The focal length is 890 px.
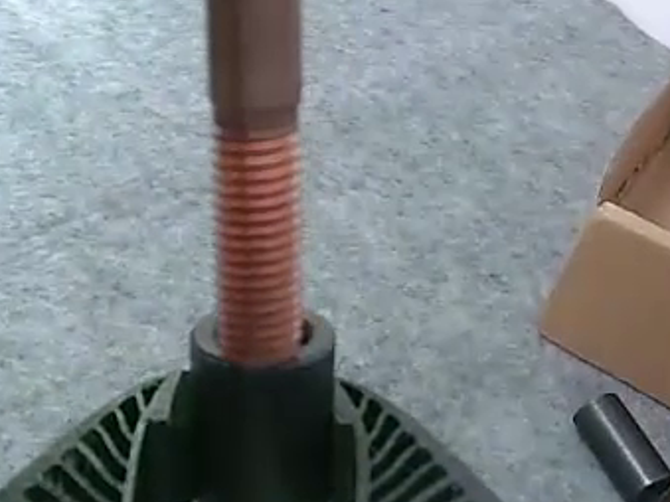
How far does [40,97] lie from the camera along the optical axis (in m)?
0.40

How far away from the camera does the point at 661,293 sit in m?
0.30

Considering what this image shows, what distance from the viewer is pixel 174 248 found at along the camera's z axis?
1.143 ft

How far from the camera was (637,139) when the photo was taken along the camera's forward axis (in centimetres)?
36.7

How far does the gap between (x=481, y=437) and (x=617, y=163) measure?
0.12 metres

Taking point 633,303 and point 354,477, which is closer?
point 354,477

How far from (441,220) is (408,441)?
0.27m

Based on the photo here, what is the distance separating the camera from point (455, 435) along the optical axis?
310 millimetres

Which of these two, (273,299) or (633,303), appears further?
(633,303)

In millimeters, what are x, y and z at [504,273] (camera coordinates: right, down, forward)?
(70, 9, 368)

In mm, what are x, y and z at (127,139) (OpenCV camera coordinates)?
(-91, -49, 388)

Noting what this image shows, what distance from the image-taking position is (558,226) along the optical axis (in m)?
0.39

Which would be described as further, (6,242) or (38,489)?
(6,242)

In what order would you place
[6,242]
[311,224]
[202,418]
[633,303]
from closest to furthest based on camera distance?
[202,418] < [633,303] < [6,242] < [311,224]

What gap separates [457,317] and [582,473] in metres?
0.07

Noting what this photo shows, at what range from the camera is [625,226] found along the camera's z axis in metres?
0.30

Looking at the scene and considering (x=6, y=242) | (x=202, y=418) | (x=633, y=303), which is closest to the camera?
(x=202, y=418)

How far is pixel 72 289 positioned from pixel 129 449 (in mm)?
226

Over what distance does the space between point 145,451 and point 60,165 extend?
28.0 cm

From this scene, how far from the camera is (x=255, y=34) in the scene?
104 millimetres

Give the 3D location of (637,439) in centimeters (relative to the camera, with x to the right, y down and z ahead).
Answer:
(10.1, 6.3, 30.2)

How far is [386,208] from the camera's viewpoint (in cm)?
38.3

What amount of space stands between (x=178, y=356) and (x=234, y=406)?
0.20 m
